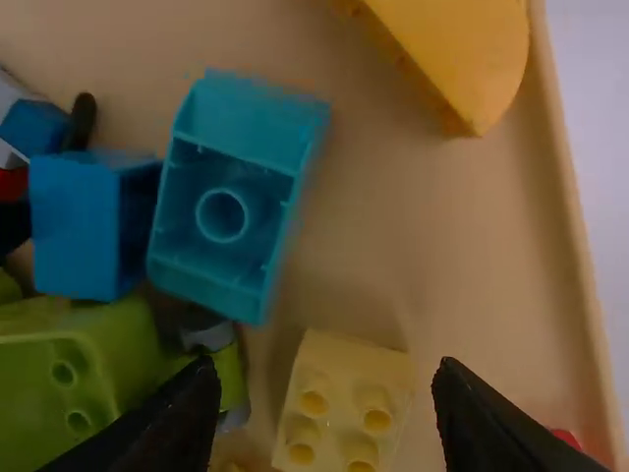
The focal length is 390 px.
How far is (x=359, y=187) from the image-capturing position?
10.5 centimetres

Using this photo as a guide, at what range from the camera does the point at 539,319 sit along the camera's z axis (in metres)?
0.106

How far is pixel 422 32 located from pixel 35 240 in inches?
3.63

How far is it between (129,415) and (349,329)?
67mm

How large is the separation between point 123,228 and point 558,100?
108 mm

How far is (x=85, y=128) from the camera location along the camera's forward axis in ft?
0.360

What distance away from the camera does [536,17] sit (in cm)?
8.7

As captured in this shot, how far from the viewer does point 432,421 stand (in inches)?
4.73

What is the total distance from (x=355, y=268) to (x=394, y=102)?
0.152 ft

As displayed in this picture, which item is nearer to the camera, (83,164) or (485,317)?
(83,164)

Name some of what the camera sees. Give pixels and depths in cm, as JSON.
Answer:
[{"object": "pale yellow studded block", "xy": [339, 408], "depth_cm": 10.0}, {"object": "teal block", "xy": [231, 192], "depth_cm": 8.9}]

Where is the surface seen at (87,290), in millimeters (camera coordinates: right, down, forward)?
(-55, 12, 89)

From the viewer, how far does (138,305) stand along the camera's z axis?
0.097 meters

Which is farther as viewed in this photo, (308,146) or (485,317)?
(485,317)

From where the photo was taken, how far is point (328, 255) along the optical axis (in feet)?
0.367

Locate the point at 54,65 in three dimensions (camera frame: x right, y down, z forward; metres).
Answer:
(-0.079, -0.051, 0.111)

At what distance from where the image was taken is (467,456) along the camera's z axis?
0.078m
